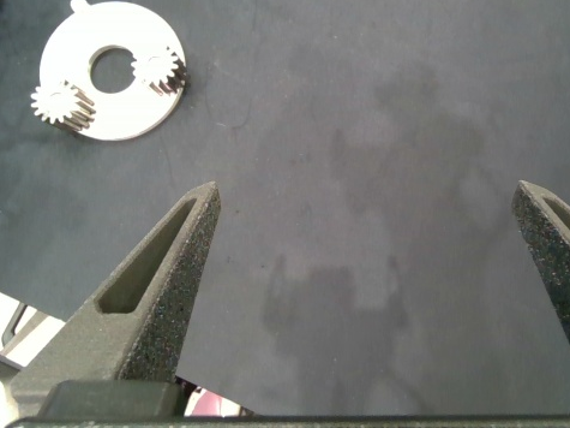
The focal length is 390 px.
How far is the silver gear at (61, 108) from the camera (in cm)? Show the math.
Actual span ≈ 3.9 cm
Endpoints: (53, 124), (74, 86)
Span in the image = √((74 - 53)² + (124 - 86)²) = 43 px
Distance from the camera = focal length · actual span / span in the image = 390 · 3.9 / 43 = 35.4 cm
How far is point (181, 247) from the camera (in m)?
0.10
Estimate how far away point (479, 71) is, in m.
0.39
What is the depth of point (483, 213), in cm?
37.1
